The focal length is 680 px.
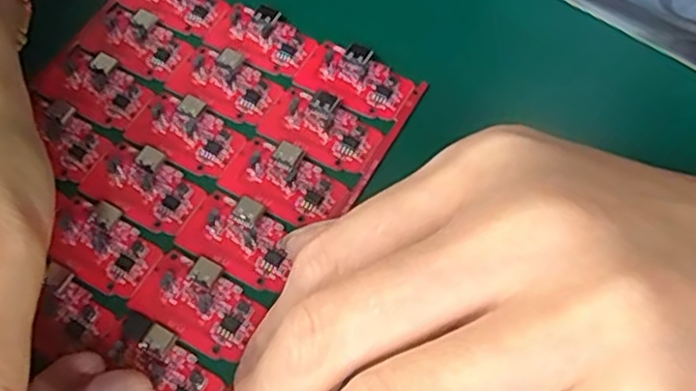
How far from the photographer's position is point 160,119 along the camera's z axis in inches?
8.46

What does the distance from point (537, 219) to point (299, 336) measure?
0.050 m

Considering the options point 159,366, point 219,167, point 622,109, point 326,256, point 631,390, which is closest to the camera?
point 631,390

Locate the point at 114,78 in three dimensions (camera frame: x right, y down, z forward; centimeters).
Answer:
(-7.8, -3.9, 22.2)

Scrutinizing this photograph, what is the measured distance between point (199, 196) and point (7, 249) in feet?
0.267

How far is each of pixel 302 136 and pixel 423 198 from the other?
78mm

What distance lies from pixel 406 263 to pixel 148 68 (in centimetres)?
13.4

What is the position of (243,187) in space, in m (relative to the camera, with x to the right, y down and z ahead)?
(-0.032, -0.002, 0.205)

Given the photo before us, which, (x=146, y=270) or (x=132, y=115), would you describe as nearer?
(x=146, y=270)

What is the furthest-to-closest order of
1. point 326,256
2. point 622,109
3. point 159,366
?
1. point 622,109
2. point 159,366
3. point 326,256

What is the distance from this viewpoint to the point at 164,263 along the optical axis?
19.2cm

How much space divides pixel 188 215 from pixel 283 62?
63 mm

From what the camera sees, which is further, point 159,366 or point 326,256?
point 159,366

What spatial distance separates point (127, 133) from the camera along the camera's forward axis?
21.3 centimetres

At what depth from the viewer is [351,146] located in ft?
0.695

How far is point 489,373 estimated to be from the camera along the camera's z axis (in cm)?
12.0

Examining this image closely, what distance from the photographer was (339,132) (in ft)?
0.702

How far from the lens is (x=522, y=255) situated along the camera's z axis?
0.123 metres

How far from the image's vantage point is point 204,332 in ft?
0.599

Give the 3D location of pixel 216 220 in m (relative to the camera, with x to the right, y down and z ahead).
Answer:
(-0.039, 0.007, 0.199)

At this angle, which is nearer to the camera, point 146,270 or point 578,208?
point 578,208

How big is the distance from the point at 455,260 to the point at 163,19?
15.4 centimetres

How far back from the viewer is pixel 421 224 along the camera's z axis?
14.1 cm
